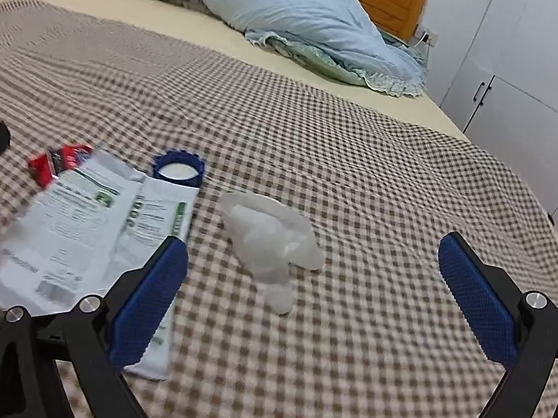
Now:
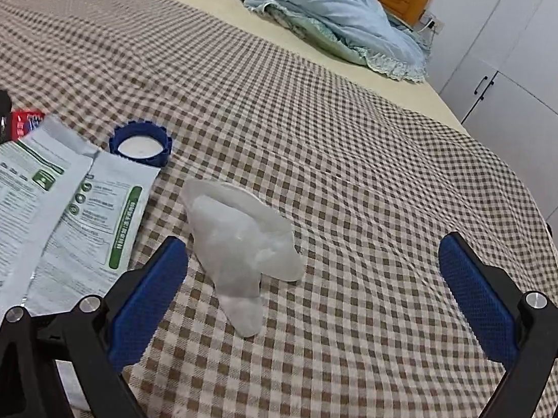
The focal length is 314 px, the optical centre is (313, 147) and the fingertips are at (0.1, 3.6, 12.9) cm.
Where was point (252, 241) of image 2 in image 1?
[280, 238]
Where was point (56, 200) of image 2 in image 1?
[116, 215]
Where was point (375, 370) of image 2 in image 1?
[390, 339]
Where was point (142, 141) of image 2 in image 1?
[179, 167]
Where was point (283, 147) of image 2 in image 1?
[296, 165]
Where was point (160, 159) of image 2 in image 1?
[197, 180]
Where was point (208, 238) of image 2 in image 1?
[245, 238]
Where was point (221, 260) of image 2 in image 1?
[256, 255]
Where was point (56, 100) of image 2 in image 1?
[96, 137]
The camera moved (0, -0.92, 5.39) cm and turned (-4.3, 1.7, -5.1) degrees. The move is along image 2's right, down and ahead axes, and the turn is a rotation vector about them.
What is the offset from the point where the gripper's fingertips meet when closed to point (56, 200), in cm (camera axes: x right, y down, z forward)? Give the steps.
In image 1: (116, 215)
Lens distortion: too large to triangulate
Depth ≈ 14.3 cm
Right of the camera ≈ -15.8 cm
Down from the camera ≈ 3.3 cm
From the fingertips = (right, down, depth) − fingertips = (-15.8, 3.3, 14.3) − (0.1, 3.6, 12.9) = (-15.9, -0.3, 1.4) cm
Would closing now pinch that exact spot? no
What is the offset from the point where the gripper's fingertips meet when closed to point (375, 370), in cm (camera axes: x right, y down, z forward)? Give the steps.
In image 1: (390, 339)
Lens distortion: too large to triangulate
Depth ≈ 17.1 cm
Right of the camera ≈ 4.2 cm
Down from the camera ≈ 15.1 cm
From the fingertips = (right, down, depth) − fingertips = (4.2, 15.1, 17.1) − (0.1, 3.6, 12.9) = (4.1, 11.5, 4.2) cm
Would closing now pinch that exact spot? no
